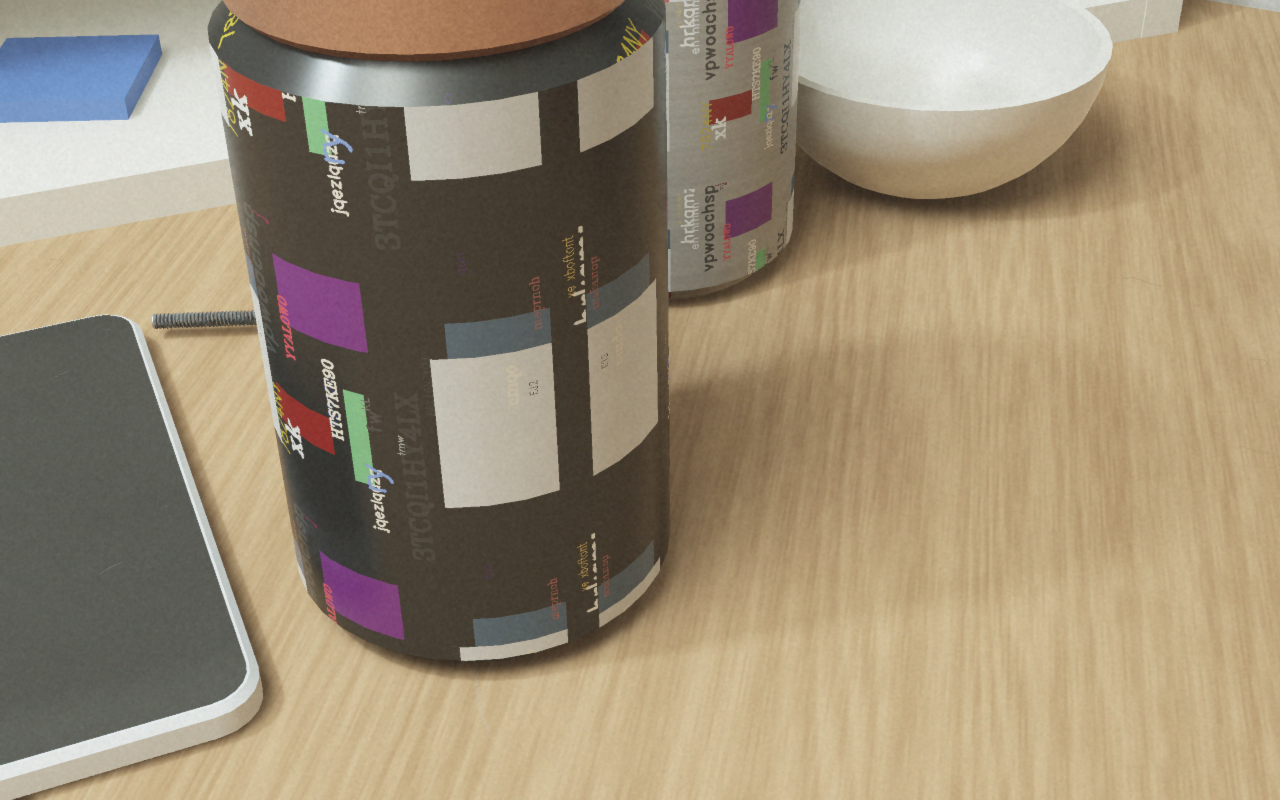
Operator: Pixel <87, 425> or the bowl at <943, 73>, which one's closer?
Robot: Pixel <87, 425>, by the look of it.
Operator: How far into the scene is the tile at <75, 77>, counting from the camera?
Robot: Around 50 centimetres.
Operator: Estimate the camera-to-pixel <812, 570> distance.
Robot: The camera is 35 centimetres from pixel <812, 570>.
